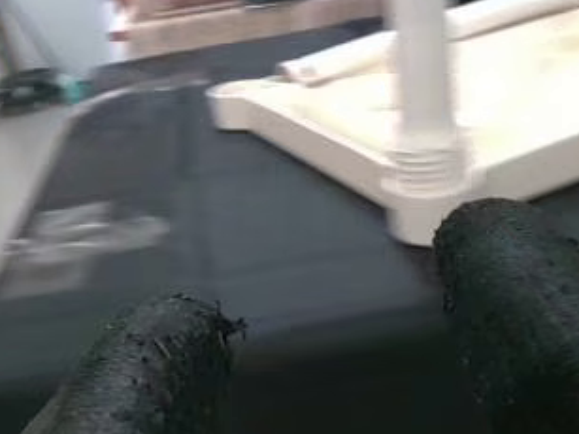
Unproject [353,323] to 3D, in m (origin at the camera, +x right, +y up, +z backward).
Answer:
(0.034, -0.061, -0.430)

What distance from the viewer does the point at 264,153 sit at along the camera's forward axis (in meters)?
0.70

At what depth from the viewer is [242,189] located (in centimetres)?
63.2

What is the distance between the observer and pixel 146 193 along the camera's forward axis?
656 mm

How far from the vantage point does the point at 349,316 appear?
43.5cm

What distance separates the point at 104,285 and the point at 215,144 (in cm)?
26.7

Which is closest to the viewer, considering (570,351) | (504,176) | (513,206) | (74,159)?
(570,351)

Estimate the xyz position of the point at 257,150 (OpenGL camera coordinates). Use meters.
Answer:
(-0.033, 0.061, -0.717)

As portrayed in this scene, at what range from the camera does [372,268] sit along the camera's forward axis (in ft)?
1.56

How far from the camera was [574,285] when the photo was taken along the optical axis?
0.07 meters

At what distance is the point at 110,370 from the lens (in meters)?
0.07

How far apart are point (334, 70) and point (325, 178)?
176mm

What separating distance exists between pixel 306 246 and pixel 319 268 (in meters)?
0.04

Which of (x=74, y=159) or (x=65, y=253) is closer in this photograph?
(x=65, y=253)

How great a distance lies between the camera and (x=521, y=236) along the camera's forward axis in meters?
0.09

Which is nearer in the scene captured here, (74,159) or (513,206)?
(513,206)

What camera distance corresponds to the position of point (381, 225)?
529mm

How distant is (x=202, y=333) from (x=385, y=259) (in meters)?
0.41

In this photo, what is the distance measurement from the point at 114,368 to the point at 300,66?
27.89 inches

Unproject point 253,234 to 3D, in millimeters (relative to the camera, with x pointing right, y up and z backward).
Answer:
(-28, -14, -549)

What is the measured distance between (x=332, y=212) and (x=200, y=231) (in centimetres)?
9.8

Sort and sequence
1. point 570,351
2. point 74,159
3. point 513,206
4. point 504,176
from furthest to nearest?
point 74,159 > point 504,176 > point 513,206 > point 570,351
